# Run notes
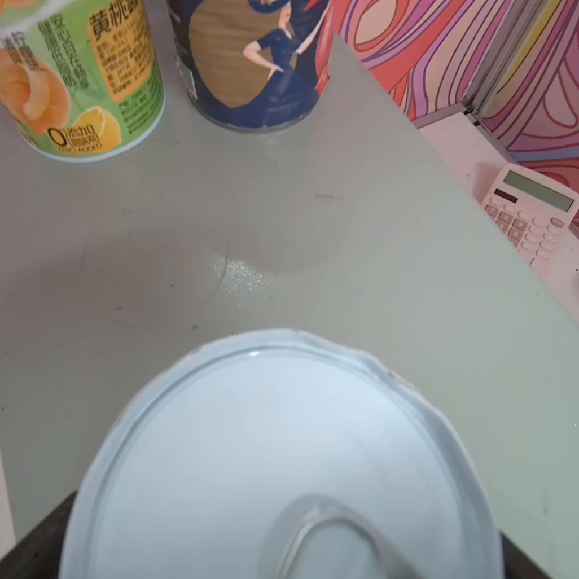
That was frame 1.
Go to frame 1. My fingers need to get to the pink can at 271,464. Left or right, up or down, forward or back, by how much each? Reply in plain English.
In gripper coordinates, the offset from the fingertips to the pink can at 271,464 is 0.00m right, 0.02m up and 0.00m back.
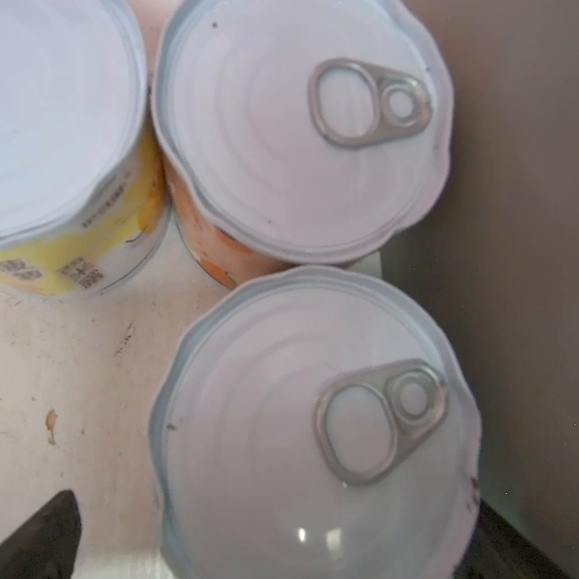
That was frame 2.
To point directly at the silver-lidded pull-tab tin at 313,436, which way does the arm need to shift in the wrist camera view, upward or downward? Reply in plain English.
In the camera picture, the vertical way to aim at the silver-lidded pull-tab tin at 313,436 is up.
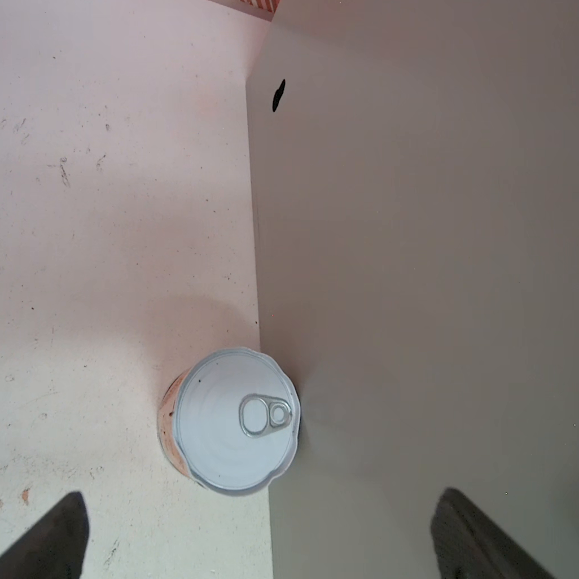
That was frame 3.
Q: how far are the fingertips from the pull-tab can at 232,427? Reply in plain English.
Distance from the claw tips to the pull-tab can at 232,427 is estimated at 0.12m.
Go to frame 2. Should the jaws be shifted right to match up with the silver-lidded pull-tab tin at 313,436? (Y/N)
Y.
